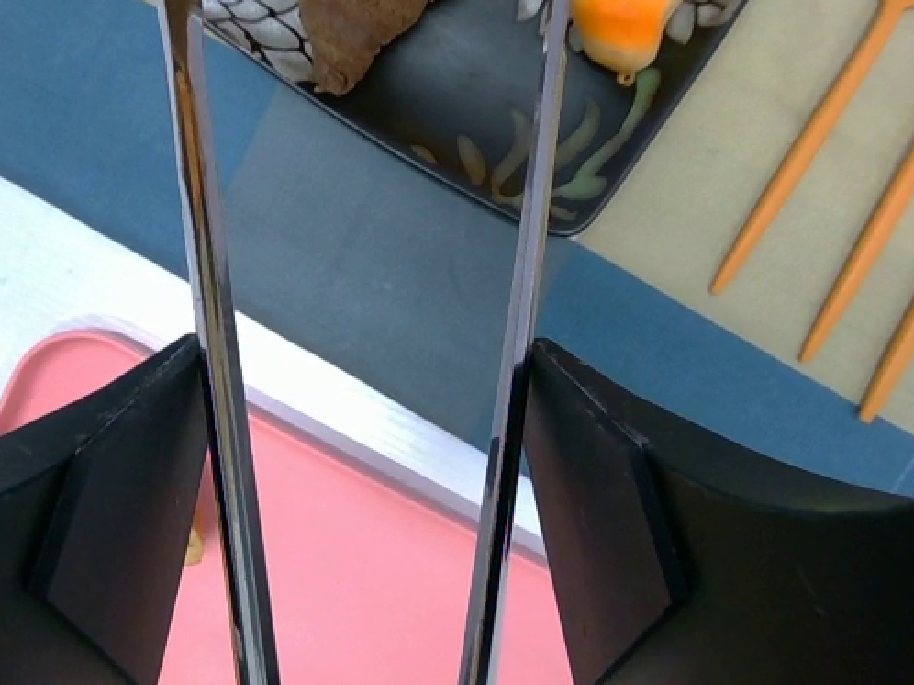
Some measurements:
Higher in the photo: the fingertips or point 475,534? the fingertips
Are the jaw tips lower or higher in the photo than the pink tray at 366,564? higher
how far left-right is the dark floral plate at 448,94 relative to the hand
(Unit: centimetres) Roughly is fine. 3 right
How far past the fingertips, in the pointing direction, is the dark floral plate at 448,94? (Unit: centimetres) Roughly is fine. 15
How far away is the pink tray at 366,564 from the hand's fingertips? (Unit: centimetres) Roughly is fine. 20
